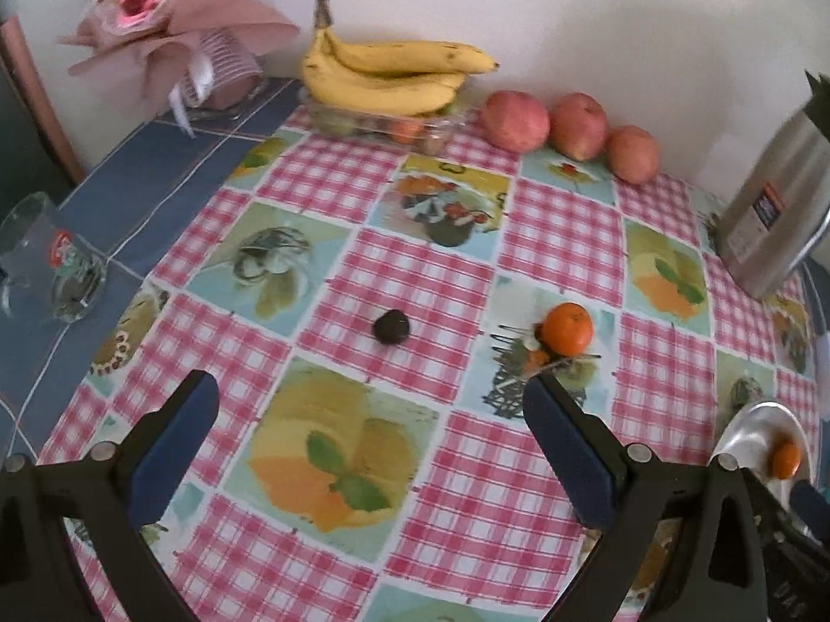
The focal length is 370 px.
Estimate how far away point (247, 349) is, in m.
0.268
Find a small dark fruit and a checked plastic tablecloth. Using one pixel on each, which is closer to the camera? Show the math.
Small dark fruit: pixel (391, 326), depth ≈ 25.7 cm
Checked plastic tablecloth: pixel (421, 263), depth ≈ 30.7 cm
Compare the depths: 25.7 < 30.7
Closer: small dark fruit
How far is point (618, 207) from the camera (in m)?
0.330
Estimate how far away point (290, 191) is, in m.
0.364
